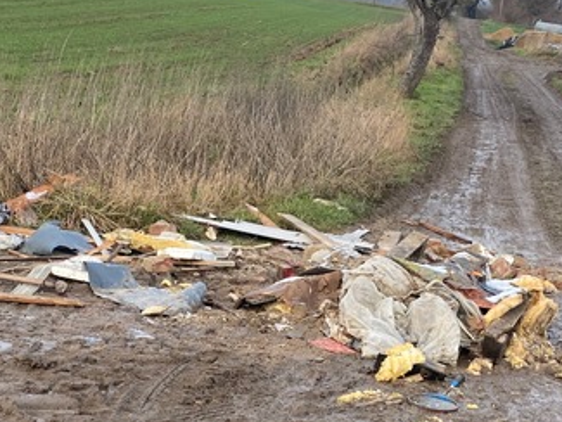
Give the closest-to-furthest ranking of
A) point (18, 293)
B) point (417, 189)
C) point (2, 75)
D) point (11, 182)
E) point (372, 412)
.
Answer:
point (372, 412) → point (18, 293) → point (11, 182) → point (417, 189) → point (2, 75)

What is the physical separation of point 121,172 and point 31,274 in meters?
2.69

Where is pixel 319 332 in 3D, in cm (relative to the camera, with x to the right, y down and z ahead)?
(32, 101, 731)

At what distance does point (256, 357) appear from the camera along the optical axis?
262 inches

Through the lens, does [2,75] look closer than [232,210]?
No

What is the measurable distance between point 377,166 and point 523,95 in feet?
59.4

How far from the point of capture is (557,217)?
13.1m

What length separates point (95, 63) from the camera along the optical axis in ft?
80.6

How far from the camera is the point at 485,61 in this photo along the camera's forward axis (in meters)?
44.9

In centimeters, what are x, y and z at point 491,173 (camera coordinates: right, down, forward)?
(387, -68, 1609)

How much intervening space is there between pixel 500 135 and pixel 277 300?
14.2 m

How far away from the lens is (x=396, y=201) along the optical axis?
521 inches

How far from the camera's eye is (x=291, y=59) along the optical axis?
32.8m

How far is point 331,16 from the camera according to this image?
213ft

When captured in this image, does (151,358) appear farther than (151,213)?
No

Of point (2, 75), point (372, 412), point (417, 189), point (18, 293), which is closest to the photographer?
point (372, 412)

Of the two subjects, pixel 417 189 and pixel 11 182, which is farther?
pixel 417 189

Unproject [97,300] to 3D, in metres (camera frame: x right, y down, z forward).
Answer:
(-1.52, 0.75, 7.56)

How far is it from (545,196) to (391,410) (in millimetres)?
9509

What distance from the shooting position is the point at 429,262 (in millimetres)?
9501

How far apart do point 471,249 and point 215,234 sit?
2966 mm

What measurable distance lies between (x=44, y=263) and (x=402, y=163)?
8.30 m

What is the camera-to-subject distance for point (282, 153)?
12.4 metres
